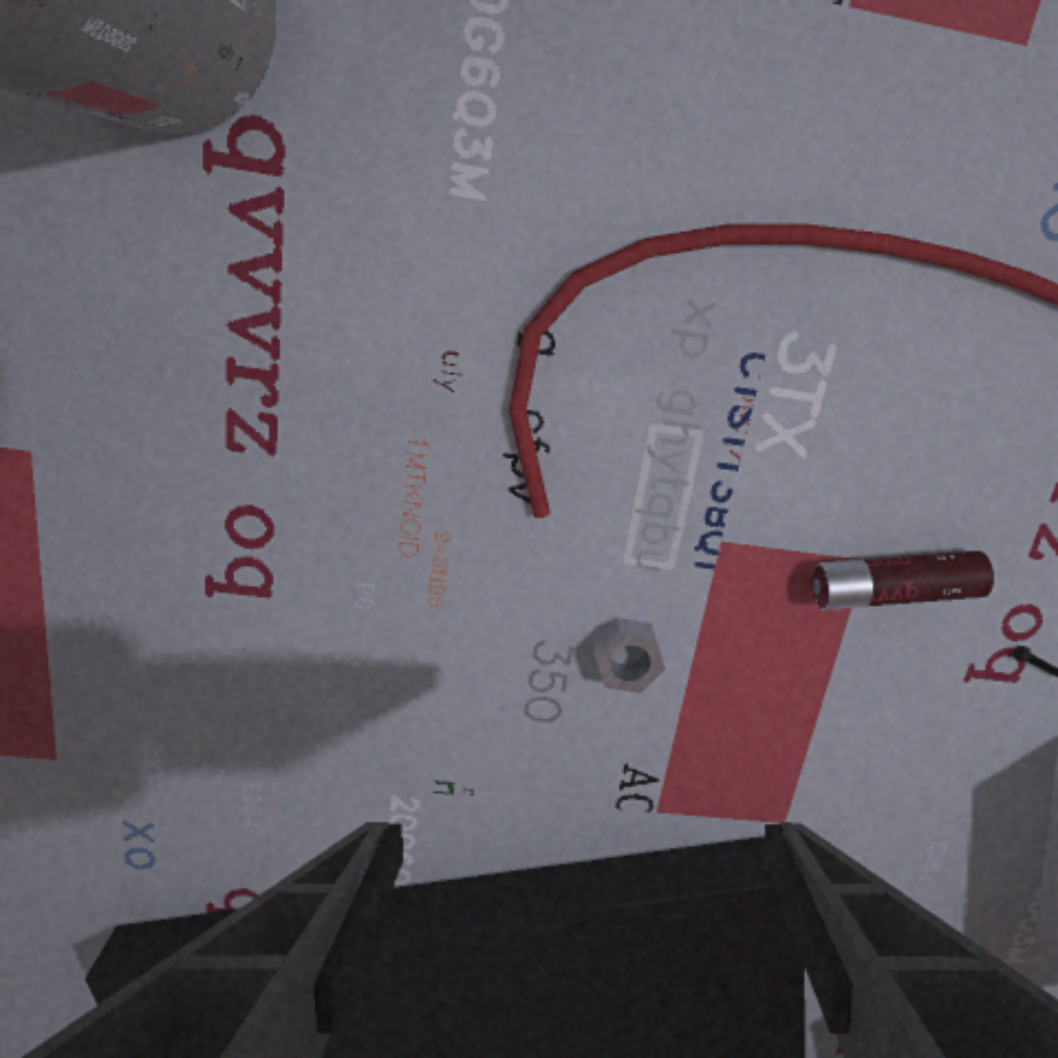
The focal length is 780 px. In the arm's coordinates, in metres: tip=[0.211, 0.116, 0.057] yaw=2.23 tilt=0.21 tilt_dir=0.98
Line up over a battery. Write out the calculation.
Battery: pixel (902, 580)
Where the gripper would land: (559, 573)
Error right in the picture ≈ 0.100 m
Error up in the picture ≈ 0.001 m
Picture right, in the arm's axes = (cos(yaw), sin(yaw)) = (cos(2.23), sin(2.23)) = (-0.612, 0.790)
Picture up, in the arm's axes = (-sin(yaw), cos(yaw)) = (-0.790, -0.612)
Move = error right × picture right + error up × picture up = 0.100 × (-0.612, 0.790) + 0.001 × (-0.790, -0.612) = (-0.062, 0.078) m
New position = tip + move = (0.211, 0.116) + (-0.062, 0.078) = (0.149, 0.194) m
Distance to move = √((-0.062)² + 0.078²) = 0.100 m
Lined up before the move (within 0.02 m)? 0.100 ≥ 0.02, so no
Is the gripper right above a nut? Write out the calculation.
Nut: pixel (629, 671)
Where the gripper would land: (559, 573)
Error right in the picture ≈ 0.022 m
Error up in the picture ≈ -0.032 m
Picture right, in the arm's axes = (cos(yaw), sin(yaw)) = (cos(2.23), sin(2.23)) = (-0.612, 0.790)
Picture up, in the arm's axes = (-sin(yaw), cos(yaw)) = (-0.790, -0.612)
Move = error right × picture right + error up × picture up = 0.022 × (-0.612, 0.790) + (-0.032) × (-0.790, -0.612) = (0.012, 0.037) m
New position = tip + move = (0.211, 0.116) + (0.012, 0.037) = (0.223, 0.153) m
Distance to move = √(0.012² + 0.037²) = 0.039 m
Lined up (within 0.02 m)? 0.039 ≥ 0.02, so no
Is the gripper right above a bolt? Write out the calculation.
Bolt: pixel (1037, 662)
Where the gripper would land: (559, 573)
Error right in the picture ≈ 0.155 m
Error up in the picture ≈ -0.034 m
Picture right, in the arm's axes = (cos(yaw), sin(yaw)) = (cos(2.23), sin(2.23)) = (-0.612, 0.790)
Picture up, in the arm's axes = (-sin(yaw), cos(yaw)) = (-0.790, -0.612)
Move = error right × picture right + error up × picture up = 0.155 × (-0.612, 0.790) + (-0.034) × (-0.790, -0.612) = (-0.068, 0.143) m
New position = tip + move = (0.211, 0.116) + (-0.068, 0.143) = (0.143, 0.259) m
Distance to move = √((-0.068)² + 0.143²) = 0.158 m
Lined up (within 0.02 m)? 0.158 ≥ 0.02, so no
